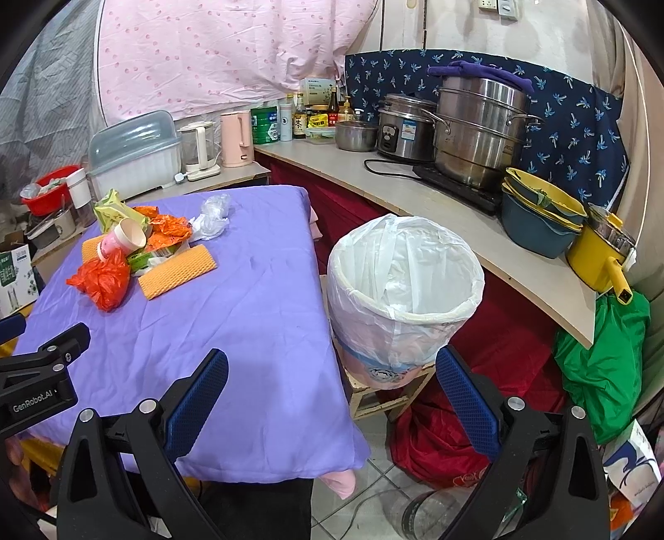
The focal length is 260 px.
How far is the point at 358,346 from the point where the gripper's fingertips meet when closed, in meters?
0.294

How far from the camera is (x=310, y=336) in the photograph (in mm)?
324

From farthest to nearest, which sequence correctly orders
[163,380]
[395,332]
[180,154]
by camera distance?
[180,154], [395,332], [163,380]

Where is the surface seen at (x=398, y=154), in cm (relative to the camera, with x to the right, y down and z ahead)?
(23.5, -45.3, 83.7)

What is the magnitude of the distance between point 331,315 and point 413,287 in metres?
0.216

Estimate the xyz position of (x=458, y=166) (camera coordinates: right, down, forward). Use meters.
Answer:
(0.336, -0.303, 0.585)

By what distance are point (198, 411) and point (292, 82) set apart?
4.847ft

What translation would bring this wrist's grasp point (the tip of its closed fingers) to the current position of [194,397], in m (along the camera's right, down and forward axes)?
(-0.051, 0.006, -0.054)

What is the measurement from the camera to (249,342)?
1.007 feet

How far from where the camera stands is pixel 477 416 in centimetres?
6.8

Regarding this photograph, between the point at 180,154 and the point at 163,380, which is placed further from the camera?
the point at 180,154

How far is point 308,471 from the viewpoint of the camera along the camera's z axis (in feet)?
0.660

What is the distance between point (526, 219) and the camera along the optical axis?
1.370ft

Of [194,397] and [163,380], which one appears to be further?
[163,380]

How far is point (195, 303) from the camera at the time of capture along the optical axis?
34.4 cm

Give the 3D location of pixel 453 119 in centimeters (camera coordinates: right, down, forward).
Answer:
(30.8, -41.1, 51.5)

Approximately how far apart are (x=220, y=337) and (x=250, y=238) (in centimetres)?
23.8

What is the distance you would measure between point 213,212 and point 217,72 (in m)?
0.861

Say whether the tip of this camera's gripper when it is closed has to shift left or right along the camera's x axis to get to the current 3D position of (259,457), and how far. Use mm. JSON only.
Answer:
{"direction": "left", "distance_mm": 75}

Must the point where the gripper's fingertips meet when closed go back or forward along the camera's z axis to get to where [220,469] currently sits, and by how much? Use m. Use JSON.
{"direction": "forward", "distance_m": 0.057}

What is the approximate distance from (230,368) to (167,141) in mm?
889

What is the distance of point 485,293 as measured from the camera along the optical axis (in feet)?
1.705

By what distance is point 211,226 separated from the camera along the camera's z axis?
464 millimetres

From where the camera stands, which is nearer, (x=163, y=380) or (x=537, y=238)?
(x=163, y=380)

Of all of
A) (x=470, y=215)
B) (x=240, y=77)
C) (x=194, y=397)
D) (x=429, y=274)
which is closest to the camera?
(x=194, y=397)

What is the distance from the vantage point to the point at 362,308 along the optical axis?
1.124ft

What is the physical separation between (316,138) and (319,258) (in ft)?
1.852
